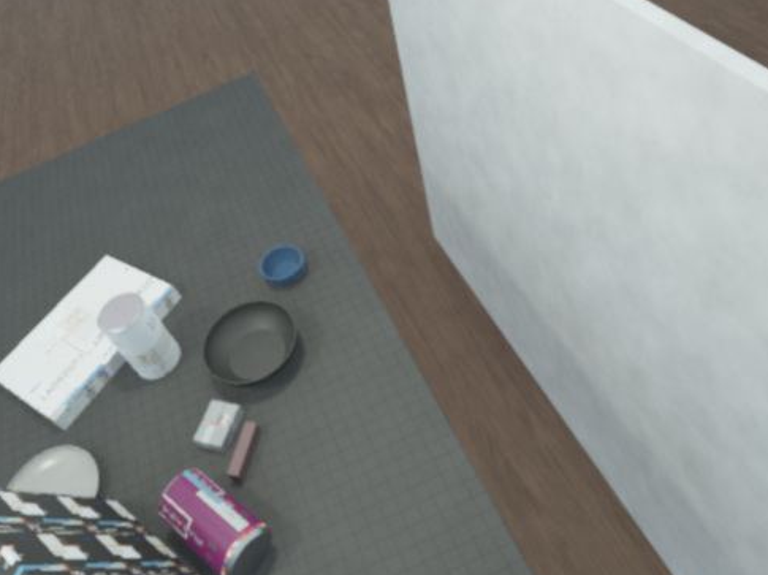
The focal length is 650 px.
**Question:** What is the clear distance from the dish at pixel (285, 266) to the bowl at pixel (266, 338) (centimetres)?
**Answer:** about 4.7 cm

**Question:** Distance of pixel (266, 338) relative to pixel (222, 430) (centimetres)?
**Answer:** about 14.5 cm

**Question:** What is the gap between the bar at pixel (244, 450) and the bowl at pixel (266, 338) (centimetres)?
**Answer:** about 4.5 cm

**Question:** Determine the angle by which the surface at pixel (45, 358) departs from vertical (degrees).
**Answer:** about 90°

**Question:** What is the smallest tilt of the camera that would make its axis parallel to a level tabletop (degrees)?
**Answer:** about 50°

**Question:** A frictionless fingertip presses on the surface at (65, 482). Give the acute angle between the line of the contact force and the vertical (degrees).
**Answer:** about 0°

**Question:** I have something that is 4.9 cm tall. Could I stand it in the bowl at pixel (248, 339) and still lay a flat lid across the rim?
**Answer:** no

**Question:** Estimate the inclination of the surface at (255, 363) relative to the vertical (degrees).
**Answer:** about 90°

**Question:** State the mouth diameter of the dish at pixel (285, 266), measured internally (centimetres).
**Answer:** about 6.0 cm

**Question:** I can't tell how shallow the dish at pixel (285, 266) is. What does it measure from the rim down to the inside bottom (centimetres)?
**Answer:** about 2.5 cm

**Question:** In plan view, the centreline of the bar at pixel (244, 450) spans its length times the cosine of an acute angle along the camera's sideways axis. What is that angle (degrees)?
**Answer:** about 78°

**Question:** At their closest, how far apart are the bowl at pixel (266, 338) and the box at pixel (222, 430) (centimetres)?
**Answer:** about 2.2 cm

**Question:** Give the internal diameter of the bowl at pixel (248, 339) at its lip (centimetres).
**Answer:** about 12.7 cm

